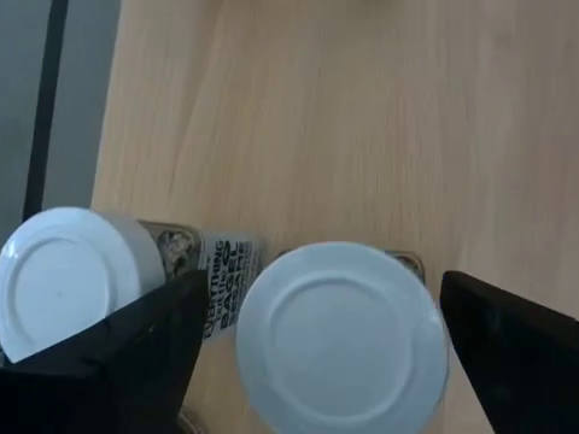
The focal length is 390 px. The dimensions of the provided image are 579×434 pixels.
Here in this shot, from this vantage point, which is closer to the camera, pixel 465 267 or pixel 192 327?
pixel 192 327

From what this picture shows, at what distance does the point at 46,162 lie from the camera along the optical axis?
1.28 m

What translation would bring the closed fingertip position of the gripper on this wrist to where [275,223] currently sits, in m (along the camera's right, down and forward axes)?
(-0.018, -0.017, 0.088)

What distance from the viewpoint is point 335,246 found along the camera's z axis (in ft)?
0.26

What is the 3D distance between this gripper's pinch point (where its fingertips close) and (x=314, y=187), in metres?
0.09

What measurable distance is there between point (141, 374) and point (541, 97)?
0.35 metres

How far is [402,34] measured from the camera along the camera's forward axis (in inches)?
7.55

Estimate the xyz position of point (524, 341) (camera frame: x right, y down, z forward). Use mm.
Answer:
(45, 24, 74)

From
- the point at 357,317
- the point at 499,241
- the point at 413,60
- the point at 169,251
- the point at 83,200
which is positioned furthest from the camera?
the point at 83,200

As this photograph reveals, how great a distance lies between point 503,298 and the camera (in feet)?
0.28

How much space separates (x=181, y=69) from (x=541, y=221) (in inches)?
11.01

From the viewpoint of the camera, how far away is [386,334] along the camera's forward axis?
0.249 ft

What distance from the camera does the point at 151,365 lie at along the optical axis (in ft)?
0.24

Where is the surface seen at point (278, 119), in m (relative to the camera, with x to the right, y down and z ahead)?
(-0.006, -0.050, 0.202)

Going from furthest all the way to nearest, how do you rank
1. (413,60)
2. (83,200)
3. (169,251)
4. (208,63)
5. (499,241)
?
(83,200) → (499,241) → (208,63) → (413,60) → (169,251)

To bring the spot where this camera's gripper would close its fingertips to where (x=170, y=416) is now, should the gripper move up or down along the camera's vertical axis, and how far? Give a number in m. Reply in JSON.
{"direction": "down", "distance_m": 0.023}

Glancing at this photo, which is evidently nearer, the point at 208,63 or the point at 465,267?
the point at 208,63

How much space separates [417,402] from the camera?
0.243 ft

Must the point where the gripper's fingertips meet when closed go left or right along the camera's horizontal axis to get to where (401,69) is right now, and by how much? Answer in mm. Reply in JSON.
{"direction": "right", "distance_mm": 44}

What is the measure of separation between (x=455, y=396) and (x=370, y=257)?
280mm

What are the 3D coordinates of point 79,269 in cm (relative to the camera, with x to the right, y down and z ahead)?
(-5.0, 1.3, 9.3)

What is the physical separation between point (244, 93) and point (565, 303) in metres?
0.28

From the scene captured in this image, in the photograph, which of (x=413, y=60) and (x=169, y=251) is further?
(x=413, y=60)

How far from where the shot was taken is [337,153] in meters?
0.19

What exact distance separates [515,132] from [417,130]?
172mm

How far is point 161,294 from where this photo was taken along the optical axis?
3.49 inches

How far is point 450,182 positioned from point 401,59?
0.504 feet
